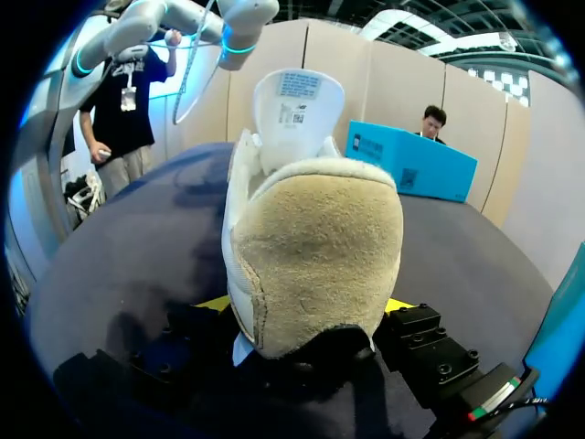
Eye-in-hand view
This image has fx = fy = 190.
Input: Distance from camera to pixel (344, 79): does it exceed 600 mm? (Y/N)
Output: Y
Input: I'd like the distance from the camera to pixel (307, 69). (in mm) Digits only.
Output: 1240
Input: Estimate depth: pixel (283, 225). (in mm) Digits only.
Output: 55
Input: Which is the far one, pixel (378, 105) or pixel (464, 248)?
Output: pixel (378, 105)
